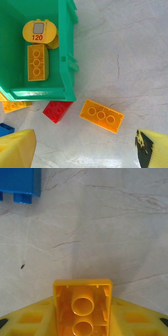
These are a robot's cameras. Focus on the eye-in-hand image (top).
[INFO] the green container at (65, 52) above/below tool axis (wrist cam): Up by 31 mm
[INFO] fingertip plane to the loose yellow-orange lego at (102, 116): 106 mm
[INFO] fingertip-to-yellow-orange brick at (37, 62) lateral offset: Left by 85 mm
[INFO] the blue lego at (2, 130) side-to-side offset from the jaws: Left by 155 mm
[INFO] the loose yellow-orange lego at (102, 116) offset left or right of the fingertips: Right by 28 mm
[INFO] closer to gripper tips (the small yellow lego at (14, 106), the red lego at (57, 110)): The red lego
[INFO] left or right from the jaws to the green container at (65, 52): Left
